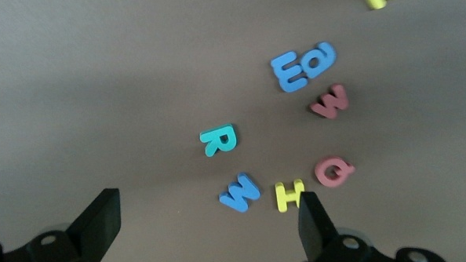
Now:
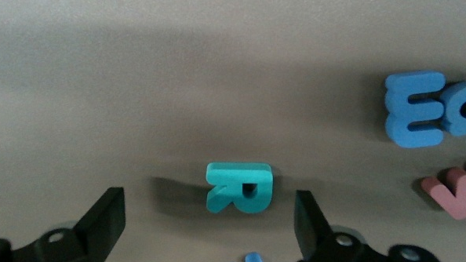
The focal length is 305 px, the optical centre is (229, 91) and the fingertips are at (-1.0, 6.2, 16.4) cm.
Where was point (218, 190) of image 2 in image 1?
[209, 144]
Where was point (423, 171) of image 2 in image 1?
[308, 100]
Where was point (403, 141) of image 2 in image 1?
[288, 89]
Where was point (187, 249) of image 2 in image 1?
[205, 182]
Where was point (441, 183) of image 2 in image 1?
[317, 103]
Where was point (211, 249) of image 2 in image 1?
[218, 178]
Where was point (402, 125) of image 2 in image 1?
[285, 81]
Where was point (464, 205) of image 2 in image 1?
[332, 110]
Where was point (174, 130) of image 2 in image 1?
[176, 122]
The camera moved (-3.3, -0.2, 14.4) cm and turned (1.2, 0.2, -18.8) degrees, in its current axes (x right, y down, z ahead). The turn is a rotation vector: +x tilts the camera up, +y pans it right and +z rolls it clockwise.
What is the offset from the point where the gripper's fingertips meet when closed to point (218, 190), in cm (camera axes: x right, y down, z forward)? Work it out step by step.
Same point in image 1: (209, 144)
Lens distortion: small
With the camera's turn undone = (209, 144) rotated by (-1.2, -0.2, 18.8) degrees = (191, 141)
Shift in y = 141 − 190 = -49 px
Pixels from centre = 141 − 91 = 50 px
Depth = (focal length × move down − pixels from centre × move ahead) / shift = (305 × (-0.2) − 50 × 14.4) / (-49) = (-61 − 720) / (-49) = -781 / (-49) = 15.9 cm
Right of the camera = (x − centre x) × depth / focal length = (218 − 229) × 15.9 / 305 = -0.6 cm
Down from the camera = (y − centre y) × depth / focal length = (190 − 91) × 15.9 / 305 = 5.2 cm
From the fingertips = (right, down, depth) − fingertips = (-0.6, 5.2, 15.9) − (-1.0, 6.2, 16.4) = (0.4, -1.0, -0.5) cm
Between the fingers? maybe
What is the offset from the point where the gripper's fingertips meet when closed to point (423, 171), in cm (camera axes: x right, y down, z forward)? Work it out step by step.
Same point in image 1: (308, 100)
Lens distortion: small
With the camera's turn undone = (308, 100) rotated by (-1.2, -0.2, 18.8) degrees = (299, 131)
Shift in x = 299 − 423 = -124 px
Pixels from centre = 299 − 229 = 70 px
Depth = (focal length × move right − pixels from centre × move ahead) / shift = (305 × (-3.3) − 70 × 14.4) / (-124) = (-1006.5 − 1008) / (-124) = -2014.5 / (-124) = 16.2 cm
Right of the camera = (x − centre x) × depth / focal length = (423 − 229) × 16.2 / 305 = 10.3 cm
Down from the camera = (y − centre y) × depth / focal length = (171 − 91) × 16.2 / 305 = 4.2 cm
From the fingertips = (right, down, depth) − fingertips = (10.3, 4.2, 16.2) − (-1.0, 6.2, 16.4) = (11.3, -2.0, -0.2) cm
Between the fingers? no
